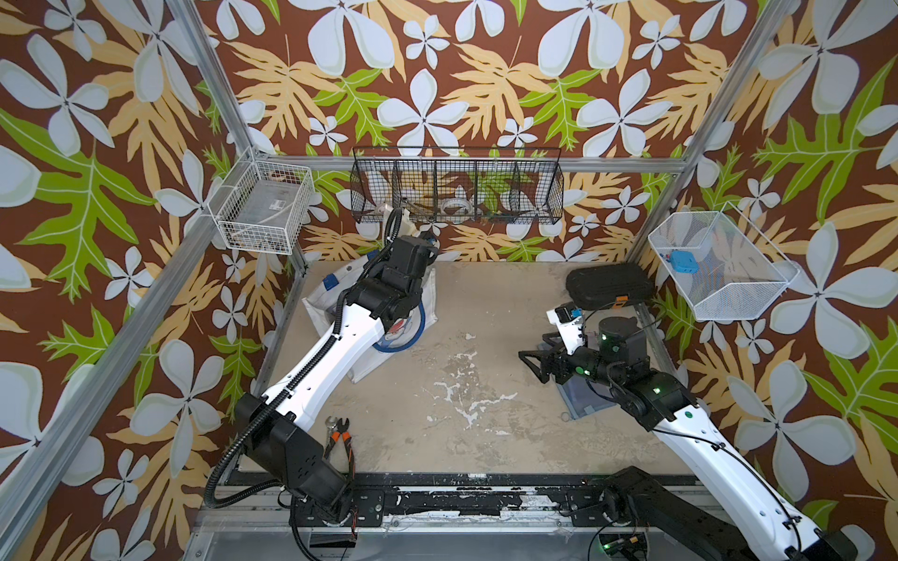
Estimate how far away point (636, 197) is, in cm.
106.3
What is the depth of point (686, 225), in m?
0.974
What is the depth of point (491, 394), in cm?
93.1
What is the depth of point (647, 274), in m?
1.171
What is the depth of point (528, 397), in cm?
92.6
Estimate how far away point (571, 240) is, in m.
1.199
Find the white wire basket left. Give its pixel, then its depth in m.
(265, 202), 0.881 m
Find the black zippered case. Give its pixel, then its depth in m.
(613, 293), 1.076 m
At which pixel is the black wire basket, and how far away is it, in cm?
(397, 184), 98.6 cm
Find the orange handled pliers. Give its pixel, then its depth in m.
(342, 426), 0.872 m
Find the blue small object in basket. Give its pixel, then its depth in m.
(681, 261), 0.873 m
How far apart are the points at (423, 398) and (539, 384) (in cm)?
31.9
